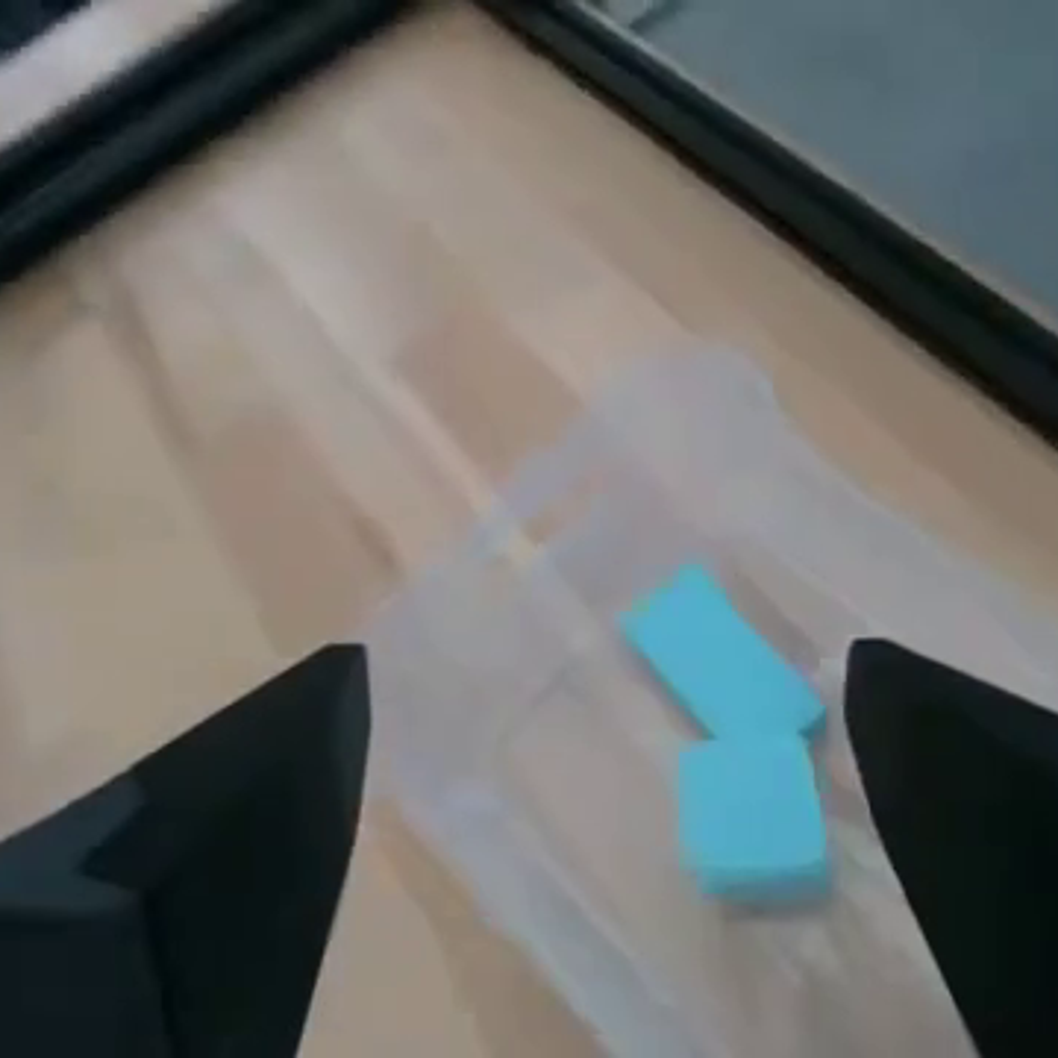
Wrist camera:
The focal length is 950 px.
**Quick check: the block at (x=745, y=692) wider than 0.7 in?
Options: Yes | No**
Yes

